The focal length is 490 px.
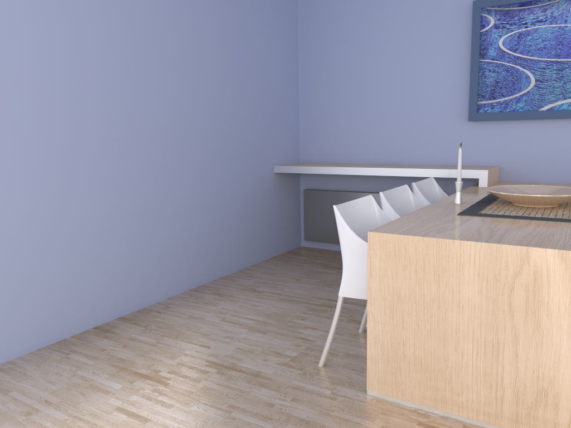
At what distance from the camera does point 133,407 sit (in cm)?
207

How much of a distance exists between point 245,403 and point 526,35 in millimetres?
3229

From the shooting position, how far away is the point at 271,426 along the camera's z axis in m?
1.92

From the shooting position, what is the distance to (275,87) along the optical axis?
440 cm

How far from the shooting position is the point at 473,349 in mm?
1866

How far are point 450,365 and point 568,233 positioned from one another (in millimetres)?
683

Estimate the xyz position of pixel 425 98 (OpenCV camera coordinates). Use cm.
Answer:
(117, -97, 413)

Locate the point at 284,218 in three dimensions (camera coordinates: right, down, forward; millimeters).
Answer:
(-13, 40, 4684)

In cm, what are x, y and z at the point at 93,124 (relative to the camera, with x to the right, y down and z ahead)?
(-111, -52, 286)

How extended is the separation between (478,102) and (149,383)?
10.2 ft

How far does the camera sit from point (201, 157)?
144 inches

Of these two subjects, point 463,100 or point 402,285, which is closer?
point 402,285

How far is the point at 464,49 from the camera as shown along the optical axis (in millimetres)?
3909

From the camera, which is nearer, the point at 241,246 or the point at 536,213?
the point at 536,213

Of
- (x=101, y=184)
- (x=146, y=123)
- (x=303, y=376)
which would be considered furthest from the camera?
(x=146, y=123)

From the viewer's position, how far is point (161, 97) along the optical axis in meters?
3.29

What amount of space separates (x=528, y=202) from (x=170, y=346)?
2013mm

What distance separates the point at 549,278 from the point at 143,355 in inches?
75.8

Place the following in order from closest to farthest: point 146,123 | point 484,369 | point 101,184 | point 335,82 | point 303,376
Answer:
point 484,369 → point 303,376 → point 101,184 → point 146,123 → point 335,82

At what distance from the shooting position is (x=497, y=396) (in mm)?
1842

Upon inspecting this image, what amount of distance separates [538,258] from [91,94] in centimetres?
243

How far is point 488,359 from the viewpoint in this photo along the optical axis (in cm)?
184
